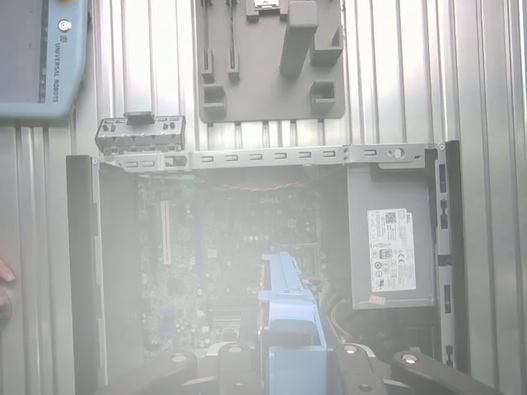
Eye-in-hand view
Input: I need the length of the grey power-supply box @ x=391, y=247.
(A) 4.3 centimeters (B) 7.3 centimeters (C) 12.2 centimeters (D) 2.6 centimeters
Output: C
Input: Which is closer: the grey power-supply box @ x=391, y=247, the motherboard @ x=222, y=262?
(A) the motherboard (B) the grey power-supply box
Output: B
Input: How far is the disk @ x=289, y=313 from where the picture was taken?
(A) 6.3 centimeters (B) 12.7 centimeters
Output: B
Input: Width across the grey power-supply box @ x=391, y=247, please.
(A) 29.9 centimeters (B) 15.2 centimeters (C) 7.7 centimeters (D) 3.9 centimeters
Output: C
